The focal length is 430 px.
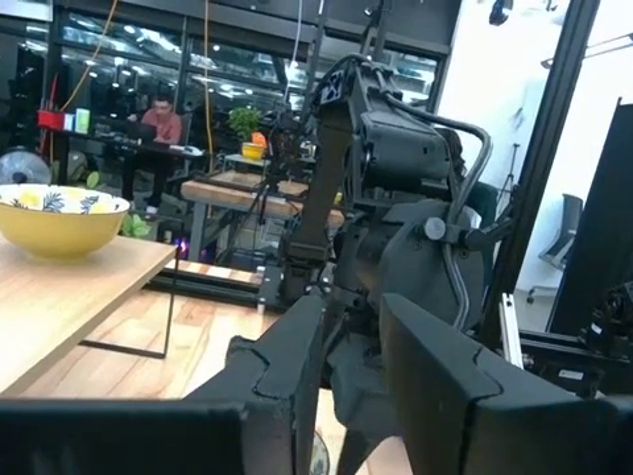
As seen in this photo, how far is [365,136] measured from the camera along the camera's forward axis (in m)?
0.308

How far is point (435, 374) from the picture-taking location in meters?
0.071

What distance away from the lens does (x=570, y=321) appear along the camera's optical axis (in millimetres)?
2841

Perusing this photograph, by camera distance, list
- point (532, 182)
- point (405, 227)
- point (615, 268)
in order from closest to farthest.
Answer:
1. point (405, 227)
2. point (532, 182)
3. point (615, 268)

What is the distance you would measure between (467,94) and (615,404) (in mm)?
4654

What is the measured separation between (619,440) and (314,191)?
59.3 centimetres

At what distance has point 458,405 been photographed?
0.063m

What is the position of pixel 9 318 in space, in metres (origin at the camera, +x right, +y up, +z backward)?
(-0.208, -0.055, -0.286)

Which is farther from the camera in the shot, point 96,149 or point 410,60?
point 410,60

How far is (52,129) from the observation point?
3.683 meters

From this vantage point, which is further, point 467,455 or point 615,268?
point 615,268

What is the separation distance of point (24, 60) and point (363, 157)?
184.94 inches

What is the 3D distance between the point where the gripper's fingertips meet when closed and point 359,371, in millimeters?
172

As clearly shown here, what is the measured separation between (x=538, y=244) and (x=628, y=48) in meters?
1.801

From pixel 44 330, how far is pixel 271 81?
12.688 feet

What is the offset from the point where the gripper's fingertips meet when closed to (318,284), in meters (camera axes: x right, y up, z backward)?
(-0.006, -0.064, -0.655)

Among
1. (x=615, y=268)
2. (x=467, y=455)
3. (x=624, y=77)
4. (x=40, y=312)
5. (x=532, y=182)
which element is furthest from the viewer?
(x=624, y=77)

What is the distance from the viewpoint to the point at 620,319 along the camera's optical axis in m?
0.809

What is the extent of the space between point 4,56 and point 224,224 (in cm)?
293.0

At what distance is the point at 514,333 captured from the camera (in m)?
0.751

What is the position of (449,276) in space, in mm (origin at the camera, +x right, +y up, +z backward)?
(73, -21, -235)

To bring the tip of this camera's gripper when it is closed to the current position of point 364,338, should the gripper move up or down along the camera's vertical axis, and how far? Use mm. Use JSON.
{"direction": "down", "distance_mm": 50}

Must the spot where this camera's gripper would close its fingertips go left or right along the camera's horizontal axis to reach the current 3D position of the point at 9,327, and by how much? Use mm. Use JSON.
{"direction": "left", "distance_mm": 210}

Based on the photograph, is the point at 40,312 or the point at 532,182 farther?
the point at 532,182

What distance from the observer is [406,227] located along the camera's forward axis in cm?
23.6

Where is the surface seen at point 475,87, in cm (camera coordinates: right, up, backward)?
(156.6, 147.5, -420.7)

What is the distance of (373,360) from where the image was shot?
274mm
